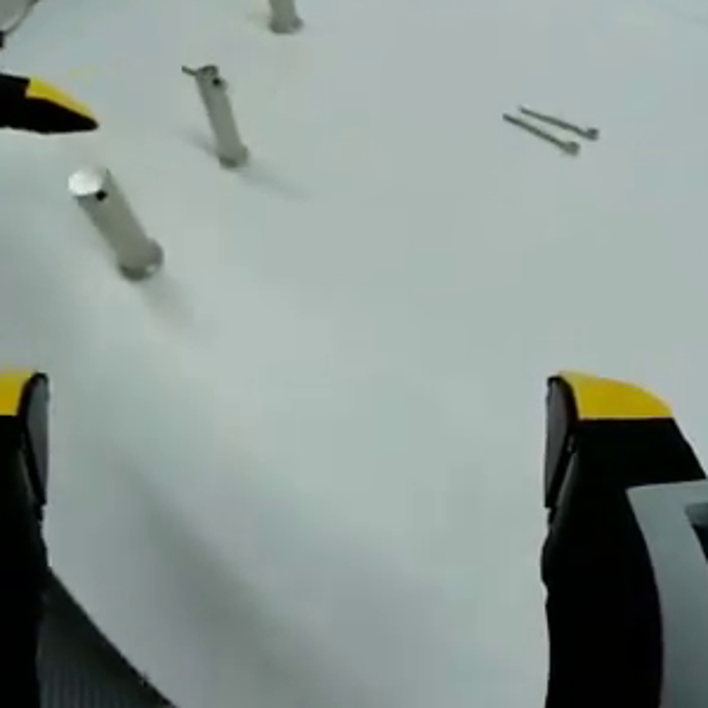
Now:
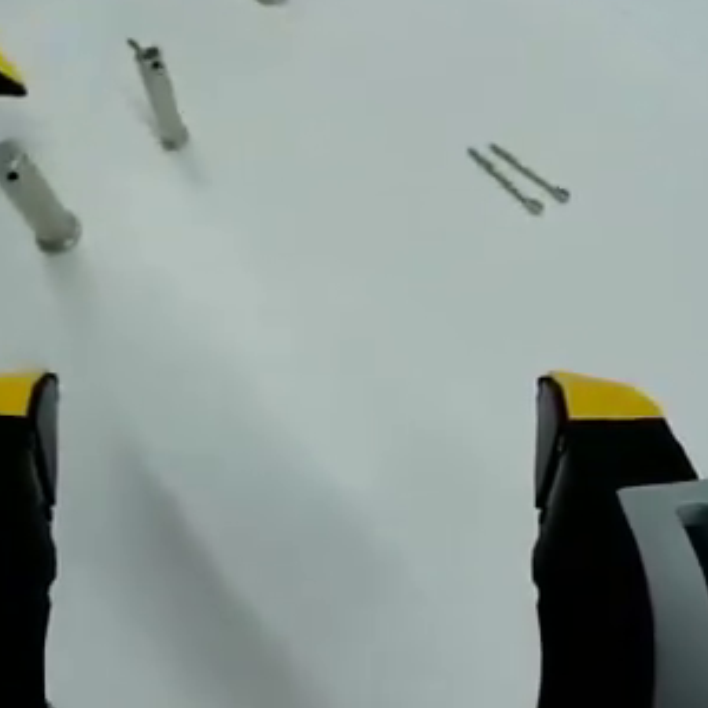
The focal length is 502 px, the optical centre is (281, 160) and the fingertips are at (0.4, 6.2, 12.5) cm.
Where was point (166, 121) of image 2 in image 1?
[226, 140]
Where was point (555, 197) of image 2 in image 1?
[587, 137]
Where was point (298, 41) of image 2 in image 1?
[319, 59]
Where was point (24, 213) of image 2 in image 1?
[106, 240]
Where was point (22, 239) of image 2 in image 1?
[103, 270]
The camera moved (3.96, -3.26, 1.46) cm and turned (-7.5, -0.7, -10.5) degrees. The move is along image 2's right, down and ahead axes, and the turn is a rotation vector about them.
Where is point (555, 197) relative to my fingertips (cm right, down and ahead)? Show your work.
In image 1: (587, 137)
Lens distortion: significant, but it mostly cancels in the depth
Corrected for the turn = (587, 137) rotated by (7.5, 0.7, 10.5) degrees = (603, 128)
Shift in y = 128 - 197 = -69 px
Pixels from centre = 128 - 160 = -32 px
Depth = (focal length * move down - pixels from centre * move ahead) / shift = (502 * (-3.26) - (-32) * 1.46) / (-69) = (-1636.52 - (-46.72)) / (-69) = -1589.8 / (-69) = 23.0 cm
Right of the camera ≈ 14.1 cm
Down from the camera ≈ 1.9 cm
From the fingertips = (right, down, depth) - fingertips = (14.1, 1.9, 23.0) - (0.4, 6.2, 12.5) = (13.7, -4.3, 10.5) cm
Would the fingertips close on that exact spot? no
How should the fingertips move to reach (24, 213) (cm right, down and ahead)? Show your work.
In image 1: (106, 240)
Lens distortion: too large to triangulate
Depth by eye ≈ 21.2 cm
Right of the camera ≈ -12.0 cm
Down from the camera ≈ 2.5 cm
From the fingertips = (right, down, depth) - fingertips = (-12.0, 2.5, 21.2) - (0.4, 6.2, 12.5) = (-12.4, -3.7, 8.7) cm
Would the fingertips close on that exact spot? no
